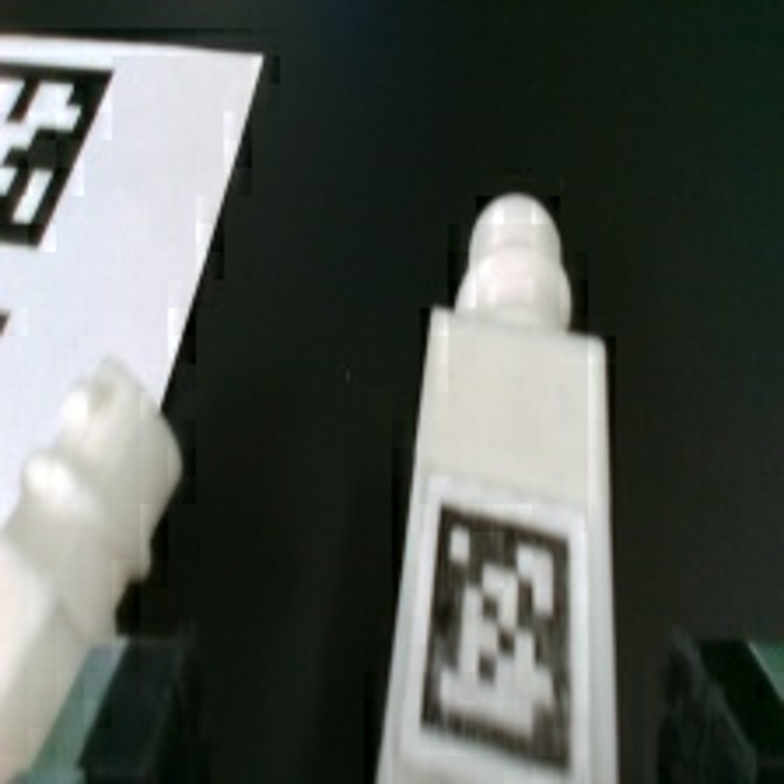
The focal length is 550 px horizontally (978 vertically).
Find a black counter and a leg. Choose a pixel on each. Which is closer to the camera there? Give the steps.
Black counter: at (316, 421), depth ≈ 13.0 cm
Leg: at (509, 439), depth ≈ 8.9 cm
Compare the depths: 8.9 < 13.0
Closer to the camera: leg
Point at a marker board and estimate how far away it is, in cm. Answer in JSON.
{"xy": [106, 194], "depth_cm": 16.3}
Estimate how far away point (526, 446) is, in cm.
8.8
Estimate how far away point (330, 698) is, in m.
0.106
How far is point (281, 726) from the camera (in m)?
0.105
